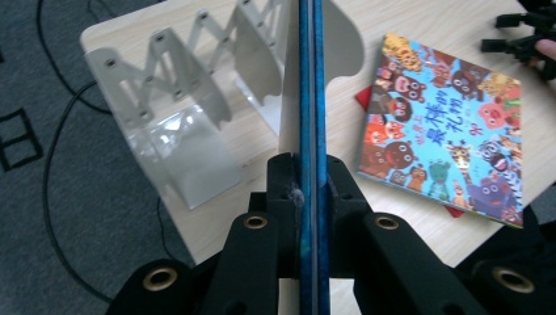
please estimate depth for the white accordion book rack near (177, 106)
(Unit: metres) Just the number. 0.420
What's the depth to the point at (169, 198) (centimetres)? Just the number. 38.5
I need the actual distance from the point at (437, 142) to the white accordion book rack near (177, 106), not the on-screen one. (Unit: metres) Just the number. 0.395
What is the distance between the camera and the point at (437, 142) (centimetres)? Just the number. 43.2
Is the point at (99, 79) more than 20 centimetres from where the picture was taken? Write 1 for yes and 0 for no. 1
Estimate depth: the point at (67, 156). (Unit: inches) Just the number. 38.7
